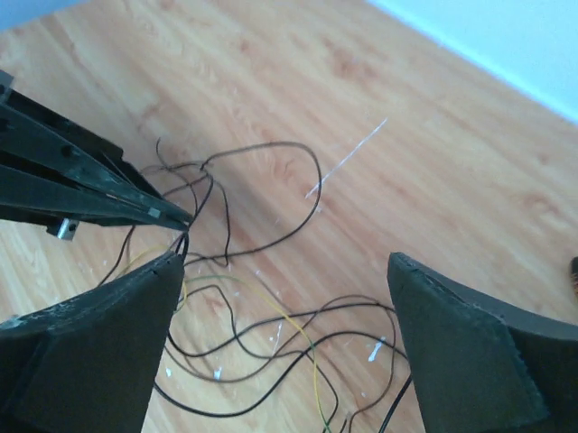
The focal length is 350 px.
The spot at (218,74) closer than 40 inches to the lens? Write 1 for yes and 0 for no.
1

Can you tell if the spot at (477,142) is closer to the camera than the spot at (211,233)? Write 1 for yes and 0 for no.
0

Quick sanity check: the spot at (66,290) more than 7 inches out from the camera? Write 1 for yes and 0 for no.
1

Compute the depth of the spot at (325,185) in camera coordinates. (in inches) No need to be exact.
16 inches

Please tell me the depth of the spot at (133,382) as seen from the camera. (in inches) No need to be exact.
4 inches

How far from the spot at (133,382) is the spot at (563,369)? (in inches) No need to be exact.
4 inches

